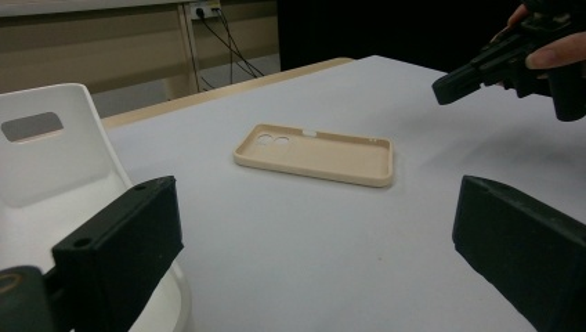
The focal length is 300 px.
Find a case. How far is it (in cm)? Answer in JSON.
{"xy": [318, 152], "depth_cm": 35.2}
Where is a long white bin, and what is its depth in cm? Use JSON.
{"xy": [55, 159], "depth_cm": 27.9}
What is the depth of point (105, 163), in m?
0.302
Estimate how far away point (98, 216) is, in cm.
6.9
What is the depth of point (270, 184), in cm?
29.9
